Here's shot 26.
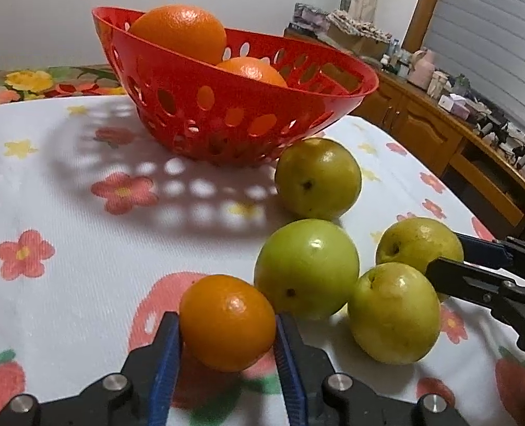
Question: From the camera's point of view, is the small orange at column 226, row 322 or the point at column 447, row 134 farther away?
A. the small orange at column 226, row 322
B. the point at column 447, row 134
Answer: B

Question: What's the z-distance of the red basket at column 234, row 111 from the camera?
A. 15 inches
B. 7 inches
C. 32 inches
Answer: B

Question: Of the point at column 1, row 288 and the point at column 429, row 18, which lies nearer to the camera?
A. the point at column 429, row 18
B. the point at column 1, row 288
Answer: B

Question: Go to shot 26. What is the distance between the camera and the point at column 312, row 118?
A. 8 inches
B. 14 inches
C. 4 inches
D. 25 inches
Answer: A

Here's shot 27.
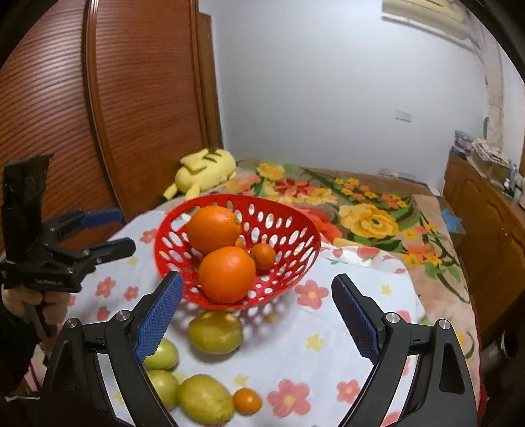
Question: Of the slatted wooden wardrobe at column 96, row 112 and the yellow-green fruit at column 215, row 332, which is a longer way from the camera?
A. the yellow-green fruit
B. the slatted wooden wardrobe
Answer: B

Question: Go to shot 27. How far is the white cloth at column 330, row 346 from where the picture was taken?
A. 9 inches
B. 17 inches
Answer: A

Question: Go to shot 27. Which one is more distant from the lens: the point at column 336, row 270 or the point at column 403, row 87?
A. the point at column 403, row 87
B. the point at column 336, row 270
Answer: A

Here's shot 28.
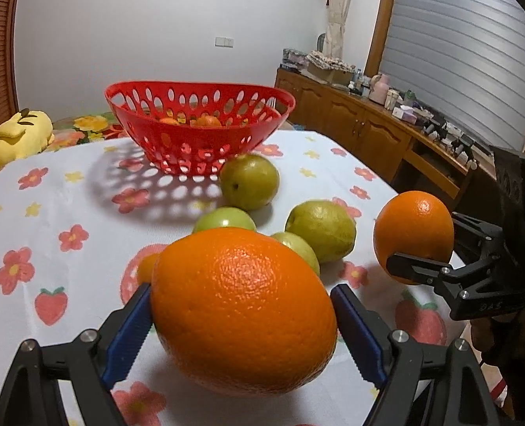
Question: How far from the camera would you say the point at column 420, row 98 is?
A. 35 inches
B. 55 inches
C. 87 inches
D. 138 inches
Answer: B

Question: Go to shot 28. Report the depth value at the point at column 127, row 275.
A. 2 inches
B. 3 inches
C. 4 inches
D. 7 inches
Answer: D

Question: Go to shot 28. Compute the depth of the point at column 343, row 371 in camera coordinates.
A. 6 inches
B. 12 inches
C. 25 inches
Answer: A

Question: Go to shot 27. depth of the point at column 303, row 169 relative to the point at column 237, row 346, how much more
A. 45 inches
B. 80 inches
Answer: A

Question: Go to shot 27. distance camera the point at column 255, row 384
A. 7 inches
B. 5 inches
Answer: A

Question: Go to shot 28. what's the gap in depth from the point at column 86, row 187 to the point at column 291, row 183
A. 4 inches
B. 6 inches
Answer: A

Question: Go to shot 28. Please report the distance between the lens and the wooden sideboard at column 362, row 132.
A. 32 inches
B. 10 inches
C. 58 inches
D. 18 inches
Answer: C

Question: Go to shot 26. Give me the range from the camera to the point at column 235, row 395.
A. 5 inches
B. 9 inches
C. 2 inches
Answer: A

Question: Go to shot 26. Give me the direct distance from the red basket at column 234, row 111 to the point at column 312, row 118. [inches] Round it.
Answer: 2 inches.

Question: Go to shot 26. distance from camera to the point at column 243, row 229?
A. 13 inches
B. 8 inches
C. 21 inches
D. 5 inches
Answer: B

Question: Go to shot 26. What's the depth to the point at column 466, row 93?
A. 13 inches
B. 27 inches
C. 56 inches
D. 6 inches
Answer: C

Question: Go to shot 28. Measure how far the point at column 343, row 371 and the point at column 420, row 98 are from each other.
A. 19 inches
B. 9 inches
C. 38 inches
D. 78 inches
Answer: D

